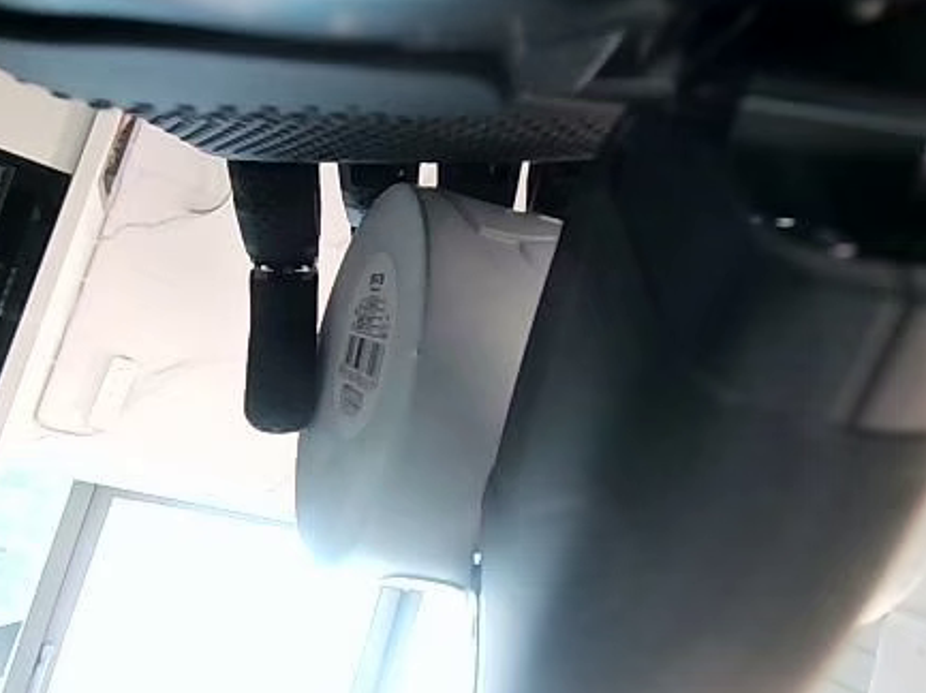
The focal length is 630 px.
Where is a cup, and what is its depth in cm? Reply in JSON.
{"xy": [415, 411], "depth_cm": 9.2}
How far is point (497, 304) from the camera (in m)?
0.10
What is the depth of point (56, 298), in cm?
132.1
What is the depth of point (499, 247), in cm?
10.0
